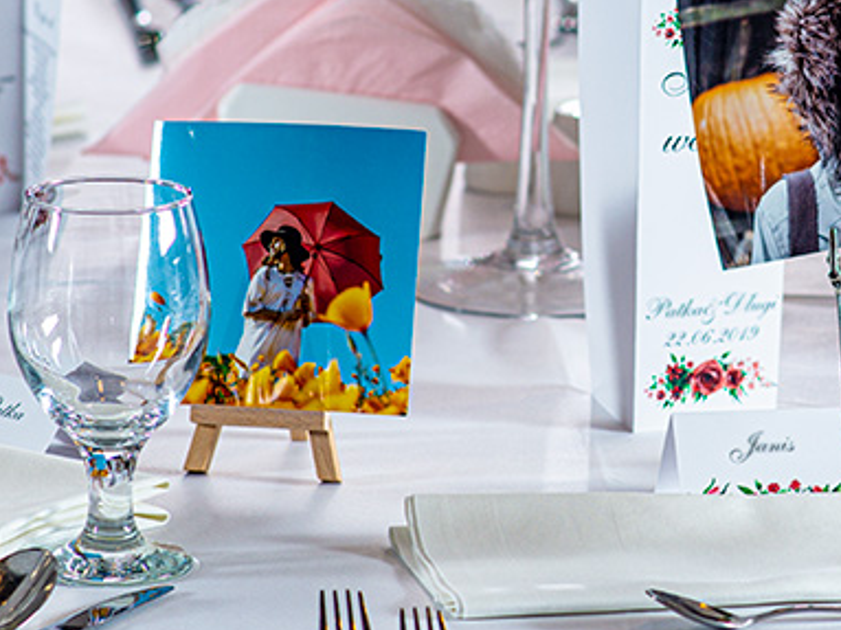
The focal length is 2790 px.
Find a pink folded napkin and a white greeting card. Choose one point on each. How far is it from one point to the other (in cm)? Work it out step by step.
Pink folded napkin: pixel (343, 55), depth ≈ 160.7 cm
White greeting card: pixel (659, 225), depth ≈ 131.3 cm
Difference across the image ≈ 20.8 cm
Depth difference = 160.7 - 131.3 = 29.4 cm
Straight-line distance = sqrt(difference across the image^2 + depth difference^2) = sqrt(20.8^2 + 29.4^2) = 36.0 cm
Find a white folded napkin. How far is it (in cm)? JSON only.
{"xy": [703, 549], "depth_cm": 116.3}
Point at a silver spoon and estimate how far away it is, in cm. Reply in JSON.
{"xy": [771, 613], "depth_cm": 111.1}
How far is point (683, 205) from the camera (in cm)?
131.7
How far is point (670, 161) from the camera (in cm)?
131.4
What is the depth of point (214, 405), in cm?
124.1
